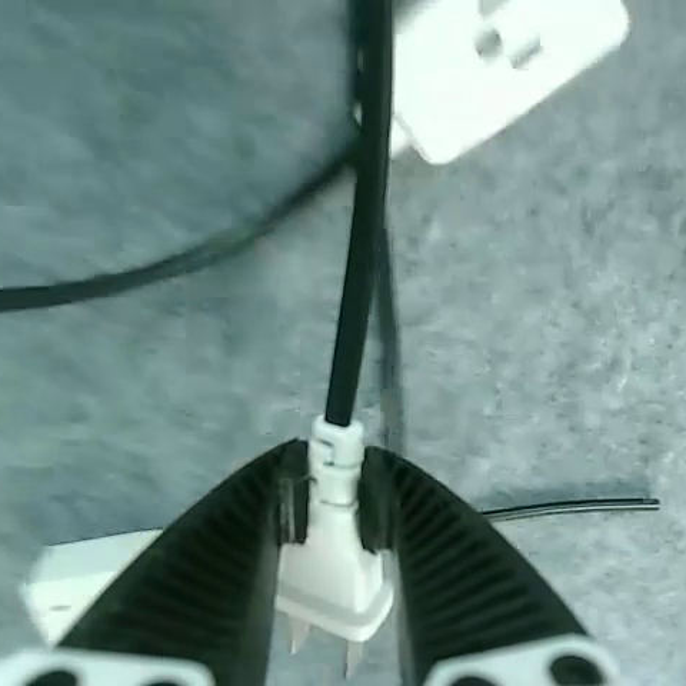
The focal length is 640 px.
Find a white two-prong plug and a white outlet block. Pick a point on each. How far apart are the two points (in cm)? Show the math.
White two-prong plug: at (335, 589), depth: about 12.5 cm
White outlet block: at (475, 60), depth: about 13.9 cm
Offset across the image: about 11.2 cm
Depth offset = 13.9 - 12.5 = 1.4 cm
Distance = sqrt(offset across the image^2 + depth offset^2) = sqrt(11.2^2 + 1.4^2) = 11.3 cm
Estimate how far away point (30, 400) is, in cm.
18.7
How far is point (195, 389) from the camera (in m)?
0.185
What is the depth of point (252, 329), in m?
0.179
